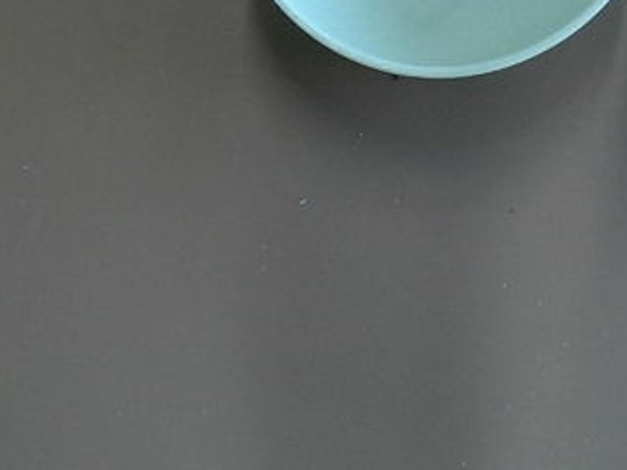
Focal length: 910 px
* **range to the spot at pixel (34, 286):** 37.1 centimetres
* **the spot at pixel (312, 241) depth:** 34.4 centimetres
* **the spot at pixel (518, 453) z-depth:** 33.1 centimetres
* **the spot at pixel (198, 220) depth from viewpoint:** 35.4 centimetres
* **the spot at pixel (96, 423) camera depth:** 36.9 centimetres
